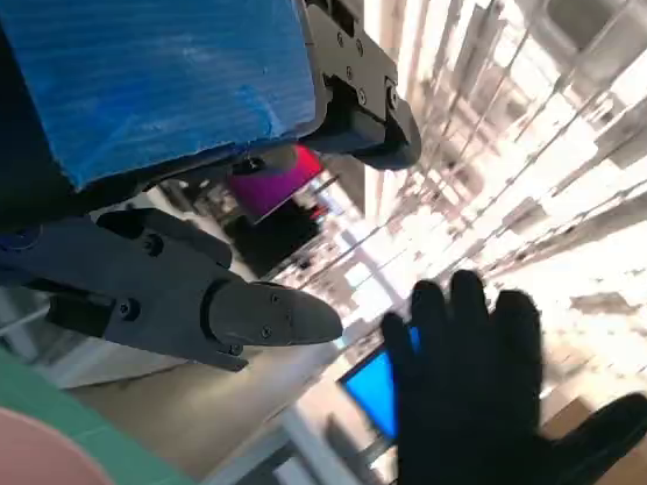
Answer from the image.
Prompt: In three-dimensional space, how far apart are pixel <601, 51> and the bowl at <26, 468>, in feet?
Response: Around 11.0 feet.

Prompt: What is the true 3D distance from pixel <456, 47> to pixel <20, 330>, in feet?
Response: Around 12.7 feet.

Prompt: If I'm looking through this camera, how far away is the bowl at <26, 468>, in feet?
Response: Around 0.9 feet.

Prompt: Depth estimate for pixel <638, 118>, please. Give it in feet.
Response: Around 9.2 feet.

Prompt: Camera distance of pixel <20, 330>, in feet?
Response: Around 3.7 feet.

Prompt: Give me the direct distance from pixel <575, 220> to pixel <553, 21>. Give it in feet.
Response: Around 5.9 feet.

